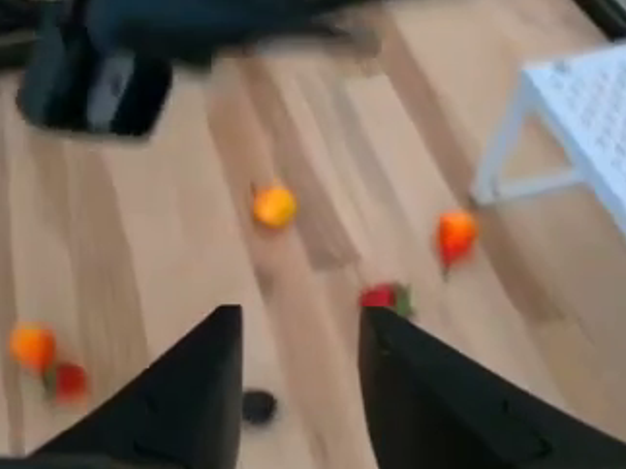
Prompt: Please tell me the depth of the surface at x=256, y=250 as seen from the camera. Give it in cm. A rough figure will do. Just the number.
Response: 48

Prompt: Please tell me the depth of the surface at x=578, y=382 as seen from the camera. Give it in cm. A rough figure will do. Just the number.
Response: 45

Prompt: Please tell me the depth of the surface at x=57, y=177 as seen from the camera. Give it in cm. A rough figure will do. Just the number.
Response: 51

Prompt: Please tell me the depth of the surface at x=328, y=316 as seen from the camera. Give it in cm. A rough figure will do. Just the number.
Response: 46

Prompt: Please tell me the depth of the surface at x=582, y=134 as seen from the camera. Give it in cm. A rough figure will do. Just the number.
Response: 38

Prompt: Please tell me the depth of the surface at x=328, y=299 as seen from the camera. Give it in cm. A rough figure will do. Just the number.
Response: 47

